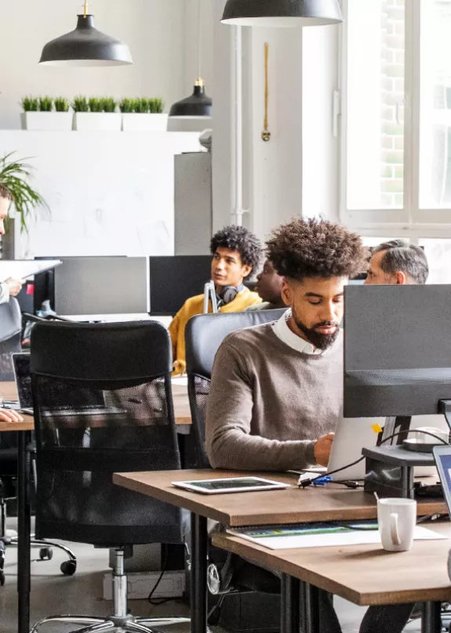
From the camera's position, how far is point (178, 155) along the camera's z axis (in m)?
7.24

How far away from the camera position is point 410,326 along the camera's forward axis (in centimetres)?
215

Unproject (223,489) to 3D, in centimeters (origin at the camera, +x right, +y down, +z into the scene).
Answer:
(0, 35, 226)

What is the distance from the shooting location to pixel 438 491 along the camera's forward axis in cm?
223

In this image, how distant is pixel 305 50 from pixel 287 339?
3.06 meters

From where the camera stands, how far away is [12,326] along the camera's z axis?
4727 millimetres

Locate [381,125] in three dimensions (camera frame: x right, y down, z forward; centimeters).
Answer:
(74, -91, 528)

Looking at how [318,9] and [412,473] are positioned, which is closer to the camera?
[412,473]

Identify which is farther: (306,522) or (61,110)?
(61,110)

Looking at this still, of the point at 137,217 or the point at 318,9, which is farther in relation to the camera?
the point at 137,217

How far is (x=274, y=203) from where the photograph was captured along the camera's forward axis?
5.91 m

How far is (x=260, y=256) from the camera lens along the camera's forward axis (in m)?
5.23

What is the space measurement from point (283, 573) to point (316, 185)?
12.4 feet

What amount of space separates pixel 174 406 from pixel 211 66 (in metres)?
8.11

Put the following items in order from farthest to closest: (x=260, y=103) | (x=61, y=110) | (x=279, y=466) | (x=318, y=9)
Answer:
(x=61, y=110), (x=260, y=103), (x=318, y=9), (x=279, y=466)

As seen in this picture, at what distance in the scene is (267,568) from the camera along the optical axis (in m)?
2.53

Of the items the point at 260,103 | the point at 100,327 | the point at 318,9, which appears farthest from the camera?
the point at 260,103

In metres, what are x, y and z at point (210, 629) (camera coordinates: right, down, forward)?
(-0.05, 1.03, 3.64)

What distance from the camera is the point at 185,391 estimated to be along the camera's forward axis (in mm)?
4012

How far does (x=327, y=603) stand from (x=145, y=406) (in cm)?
116

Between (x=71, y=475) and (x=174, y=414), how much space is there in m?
0.35

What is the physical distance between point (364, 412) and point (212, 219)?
477cm

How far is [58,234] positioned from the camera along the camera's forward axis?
10047 mm
